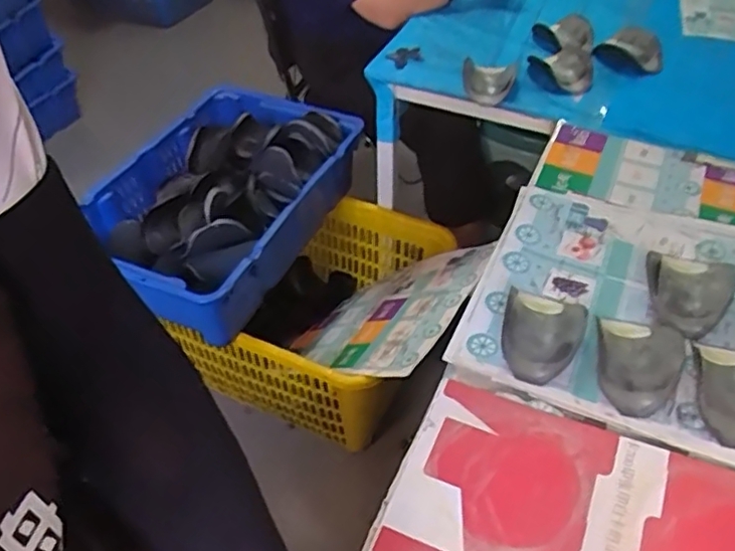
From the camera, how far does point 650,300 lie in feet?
2.990

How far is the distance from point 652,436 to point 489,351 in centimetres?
21.9

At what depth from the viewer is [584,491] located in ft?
2.342

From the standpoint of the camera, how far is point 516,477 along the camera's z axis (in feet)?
2.353

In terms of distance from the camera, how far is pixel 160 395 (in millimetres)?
382

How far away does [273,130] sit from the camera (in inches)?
64.75

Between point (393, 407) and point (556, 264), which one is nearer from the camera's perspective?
point (556, 264)

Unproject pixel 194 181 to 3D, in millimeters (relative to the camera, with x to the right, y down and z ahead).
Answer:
(-418, -228, 1591)

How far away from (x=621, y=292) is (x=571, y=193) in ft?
0.815

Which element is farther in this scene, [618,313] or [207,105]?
[207,105]

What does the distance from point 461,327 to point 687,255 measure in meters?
0.399

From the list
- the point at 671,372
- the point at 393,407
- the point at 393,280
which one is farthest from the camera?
the point at 393,280

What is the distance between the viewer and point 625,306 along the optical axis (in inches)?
36.24

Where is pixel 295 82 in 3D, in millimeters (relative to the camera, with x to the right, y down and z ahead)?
(-223, -596, 2021)

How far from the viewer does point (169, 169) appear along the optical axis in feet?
5.486

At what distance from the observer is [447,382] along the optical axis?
2.681ft

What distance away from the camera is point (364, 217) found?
171.6 centimetres

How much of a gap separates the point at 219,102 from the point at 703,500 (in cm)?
150.5

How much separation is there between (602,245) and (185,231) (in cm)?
89.1

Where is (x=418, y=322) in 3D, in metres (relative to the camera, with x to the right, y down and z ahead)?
(0.108, 0.098, 1.358)

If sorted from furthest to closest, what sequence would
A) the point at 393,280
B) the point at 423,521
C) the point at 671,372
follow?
1. the point at 393,280
2. the point at 671,372
3. the point at 423,521

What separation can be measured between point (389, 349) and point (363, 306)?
309 mm

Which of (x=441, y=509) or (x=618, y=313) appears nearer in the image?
(x=441, y=509)
